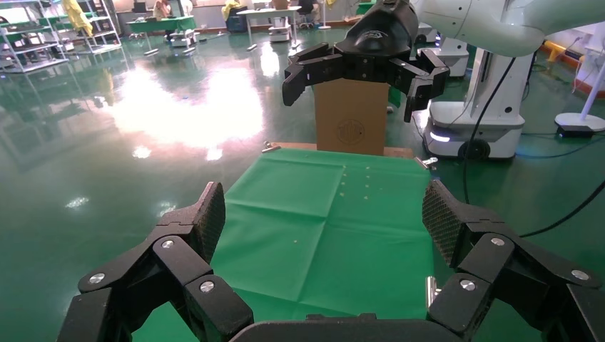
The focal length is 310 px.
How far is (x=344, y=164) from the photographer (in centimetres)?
105.6

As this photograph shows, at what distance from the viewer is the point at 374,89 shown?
160.7cm

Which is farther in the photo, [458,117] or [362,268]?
[458,117]

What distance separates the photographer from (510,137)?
208.7 cm

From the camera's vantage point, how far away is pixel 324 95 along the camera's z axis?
1.646m

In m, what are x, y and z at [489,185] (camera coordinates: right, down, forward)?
(1.189, 0.069, 1.966)

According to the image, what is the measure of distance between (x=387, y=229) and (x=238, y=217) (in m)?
0.393

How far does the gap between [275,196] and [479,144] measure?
5.843 feet

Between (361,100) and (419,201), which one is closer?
(419,201)

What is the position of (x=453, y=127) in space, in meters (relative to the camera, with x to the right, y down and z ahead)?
(1.019, -0.319, 2.099)

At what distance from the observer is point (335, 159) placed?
109.2 cm

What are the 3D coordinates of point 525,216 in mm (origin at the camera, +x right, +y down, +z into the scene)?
(1237, 235, 1712)

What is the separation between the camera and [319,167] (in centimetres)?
104.2

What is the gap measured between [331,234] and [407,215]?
21.3 cm

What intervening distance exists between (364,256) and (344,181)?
1.020 ft

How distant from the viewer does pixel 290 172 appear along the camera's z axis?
1.018 meters

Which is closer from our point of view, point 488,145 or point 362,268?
point 362,268

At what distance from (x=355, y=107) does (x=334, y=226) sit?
101.9 centimetres

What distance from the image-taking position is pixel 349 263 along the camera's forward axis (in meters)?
0.698

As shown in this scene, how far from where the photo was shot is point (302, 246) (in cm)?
74.8

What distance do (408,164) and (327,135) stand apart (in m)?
0.796
